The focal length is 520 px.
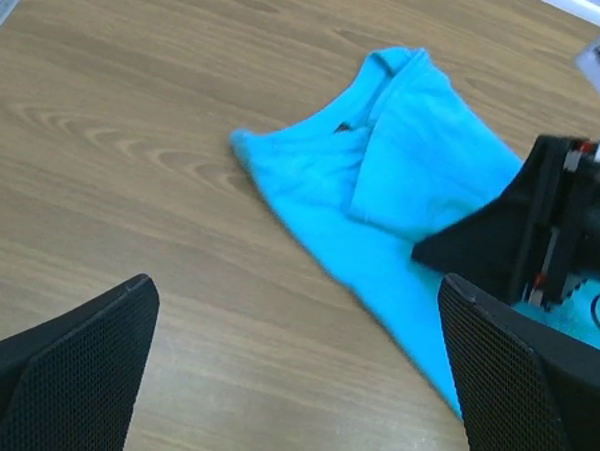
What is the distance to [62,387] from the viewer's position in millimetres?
97

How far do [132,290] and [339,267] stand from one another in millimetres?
238

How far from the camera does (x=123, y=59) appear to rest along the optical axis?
389 mm

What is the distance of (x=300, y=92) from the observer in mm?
411

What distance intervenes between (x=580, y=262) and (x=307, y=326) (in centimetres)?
16.9

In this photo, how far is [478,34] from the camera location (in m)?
0.477

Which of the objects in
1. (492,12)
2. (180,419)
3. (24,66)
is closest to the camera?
(180,419)

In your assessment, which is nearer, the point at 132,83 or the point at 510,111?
the point at 132,83

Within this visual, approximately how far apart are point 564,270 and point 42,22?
1.288 ft

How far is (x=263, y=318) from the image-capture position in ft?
1.114

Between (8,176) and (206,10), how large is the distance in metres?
0.199

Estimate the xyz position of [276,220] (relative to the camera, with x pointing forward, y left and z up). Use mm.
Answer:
(367, 16, 3)

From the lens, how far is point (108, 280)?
328 mm

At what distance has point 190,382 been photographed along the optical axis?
12.45 inches

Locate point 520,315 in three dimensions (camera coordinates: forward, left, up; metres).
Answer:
(0.108, -0.047, -0.019)

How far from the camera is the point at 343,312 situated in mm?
352

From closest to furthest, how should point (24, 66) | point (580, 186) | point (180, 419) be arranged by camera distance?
1. point (580, 186)
2. point (180, 419)
3. point (24, 66)

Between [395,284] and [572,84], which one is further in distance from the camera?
[572,84]

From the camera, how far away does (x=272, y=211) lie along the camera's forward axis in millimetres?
369

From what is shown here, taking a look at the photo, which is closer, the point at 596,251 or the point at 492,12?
the point at 596,251

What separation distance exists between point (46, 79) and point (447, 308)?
1.116 feet

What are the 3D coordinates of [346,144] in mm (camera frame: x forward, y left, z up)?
(398, -35, 62)

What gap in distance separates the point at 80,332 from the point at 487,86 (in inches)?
17.10
